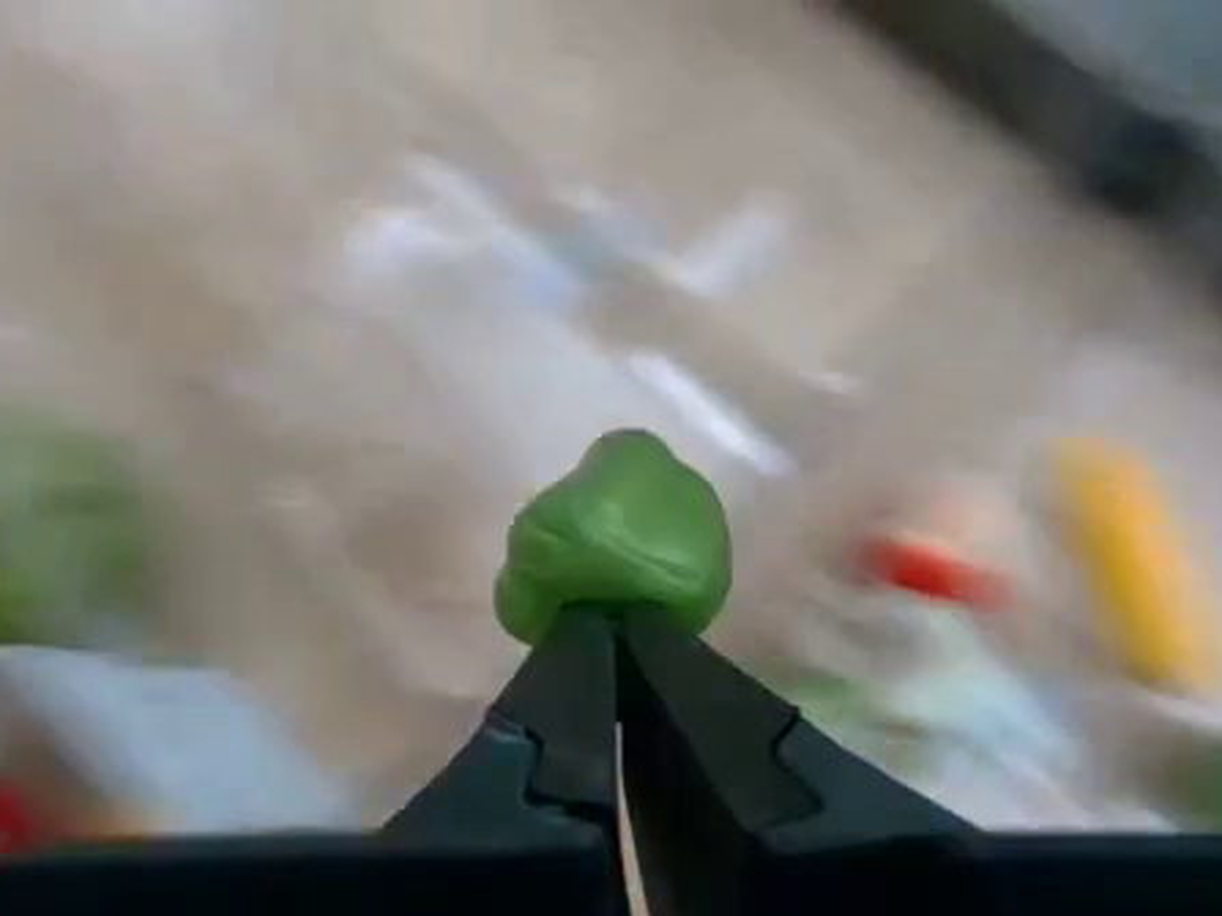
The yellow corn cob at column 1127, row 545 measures 1.0 inches across.
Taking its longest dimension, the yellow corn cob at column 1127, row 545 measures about 2.7 inches.
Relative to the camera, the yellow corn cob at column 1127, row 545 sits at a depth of 9.1 inches.
